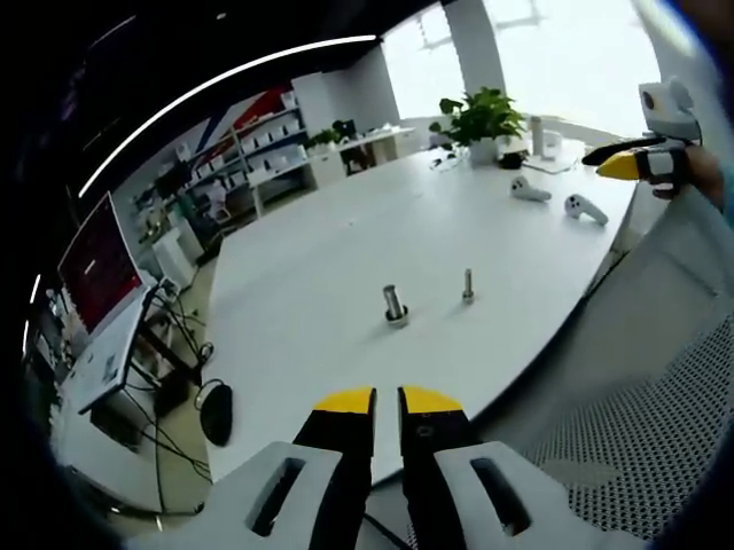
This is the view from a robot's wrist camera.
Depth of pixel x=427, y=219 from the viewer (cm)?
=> 62.3 cm
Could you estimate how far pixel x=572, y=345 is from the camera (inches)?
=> 10.1 in
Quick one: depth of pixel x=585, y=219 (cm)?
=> 46.0 cm
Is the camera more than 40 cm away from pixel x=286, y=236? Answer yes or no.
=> yes
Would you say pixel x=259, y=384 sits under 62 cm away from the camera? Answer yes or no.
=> yes
